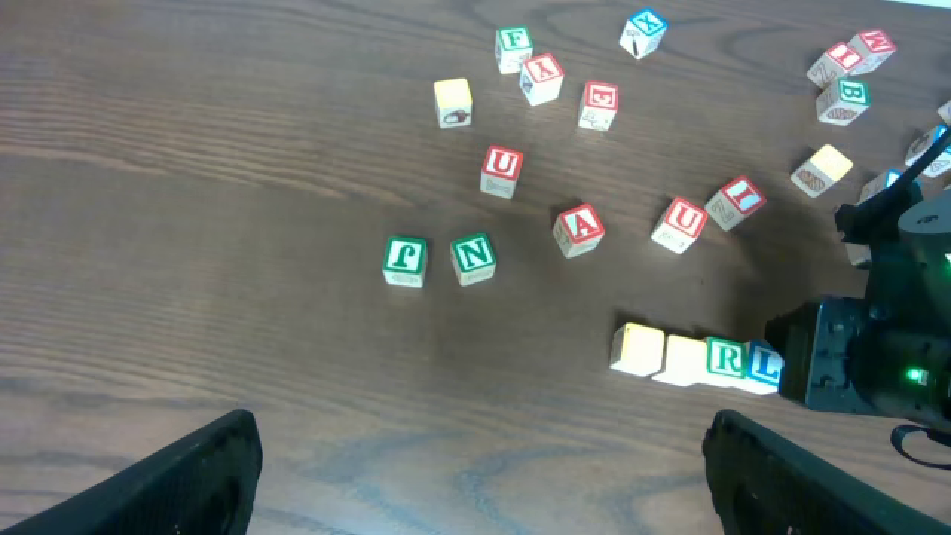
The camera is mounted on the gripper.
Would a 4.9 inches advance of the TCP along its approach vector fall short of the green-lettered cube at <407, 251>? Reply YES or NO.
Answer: YES.
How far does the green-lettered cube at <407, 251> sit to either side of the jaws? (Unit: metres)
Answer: 0.055 metres left.
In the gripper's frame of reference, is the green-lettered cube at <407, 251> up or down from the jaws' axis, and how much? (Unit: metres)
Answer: 0.082 metres down.
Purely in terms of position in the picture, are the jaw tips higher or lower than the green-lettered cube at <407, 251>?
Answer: Lower.
